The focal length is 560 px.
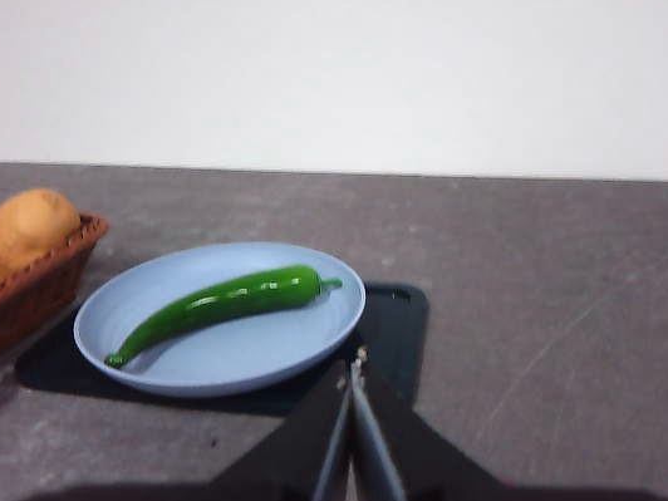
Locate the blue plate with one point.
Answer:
(318, 345)

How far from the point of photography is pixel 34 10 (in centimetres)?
75.7

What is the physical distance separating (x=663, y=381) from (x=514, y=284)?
0.144 m

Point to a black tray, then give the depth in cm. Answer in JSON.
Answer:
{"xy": [398, 332], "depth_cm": 40.8}

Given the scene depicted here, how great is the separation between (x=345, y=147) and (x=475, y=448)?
20.29 inches

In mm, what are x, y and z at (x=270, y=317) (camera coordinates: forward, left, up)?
(424, 48, -50)

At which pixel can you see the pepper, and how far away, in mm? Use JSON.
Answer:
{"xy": [222, 308], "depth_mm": 408}

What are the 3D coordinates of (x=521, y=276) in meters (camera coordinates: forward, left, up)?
(0.480, -0.161, -0.023)

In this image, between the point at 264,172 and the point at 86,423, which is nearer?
the point at 86,423

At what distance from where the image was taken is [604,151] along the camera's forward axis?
0.692 meters

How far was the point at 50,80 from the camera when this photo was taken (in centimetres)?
79.5

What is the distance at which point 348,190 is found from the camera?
70.5cm

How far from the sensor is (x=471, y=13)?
2.165ft

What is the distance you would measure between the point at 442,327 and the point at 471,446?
0.120 metres

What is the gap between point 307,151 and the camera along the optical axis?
2.513 ft

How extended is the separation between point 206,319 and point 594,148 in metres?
0.530

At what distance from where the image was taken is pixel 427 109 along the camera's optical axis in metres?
0.713

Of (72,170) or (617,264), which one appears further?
(72,170)

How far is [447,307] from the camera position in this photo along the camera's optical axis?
44.1 centimetres

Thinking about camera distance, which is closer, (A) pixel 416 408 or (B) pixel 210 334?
(A) pixel 416 408
